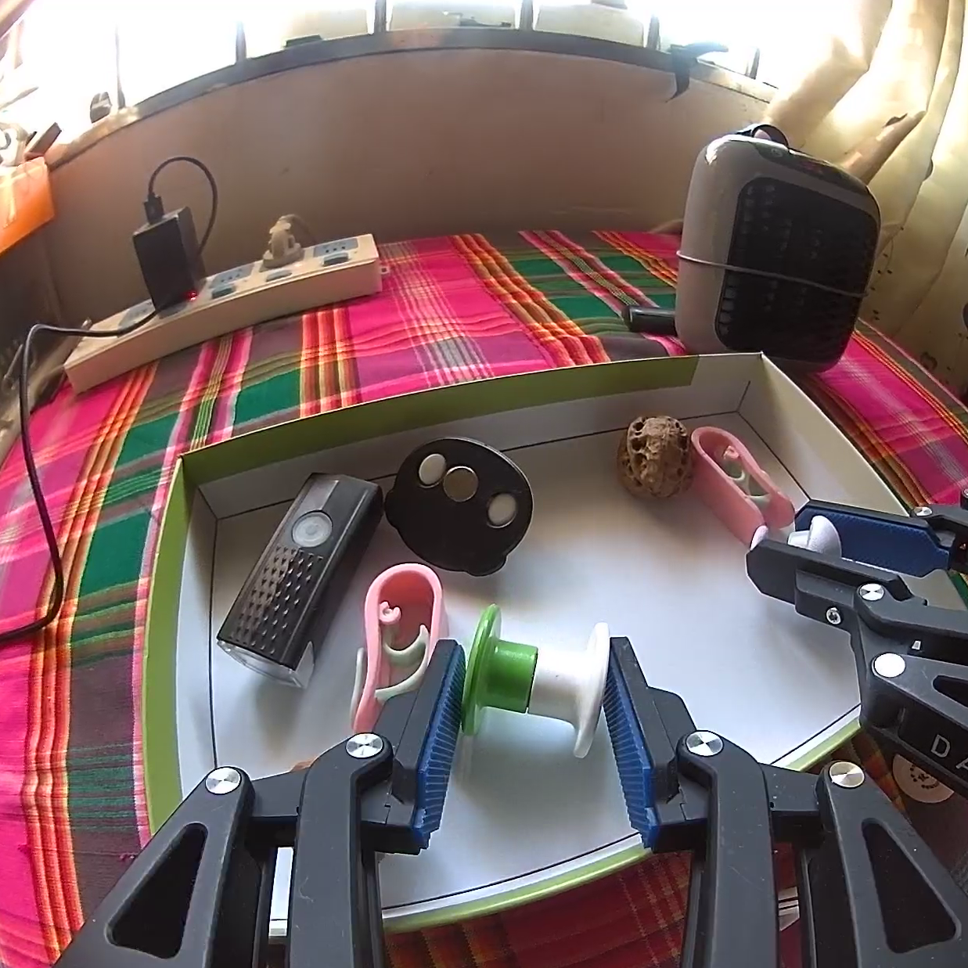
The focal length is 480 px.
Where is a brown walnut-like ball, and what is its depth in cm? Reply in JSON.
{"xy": [655, 454], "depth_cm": 15.7}
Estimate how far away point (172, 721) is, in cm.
9.1
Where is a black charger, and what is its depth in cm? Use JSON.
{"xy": [170, 259], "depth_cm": 21.7}
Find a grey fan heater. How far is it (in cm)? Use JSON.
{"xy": [780, 240], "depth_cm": 18.2}
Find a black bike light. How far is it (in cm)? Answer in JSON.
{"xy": [295, 577], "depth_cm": 12.1}
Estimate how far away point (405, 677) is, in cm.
11.6
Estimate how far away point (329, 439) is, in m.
0.152
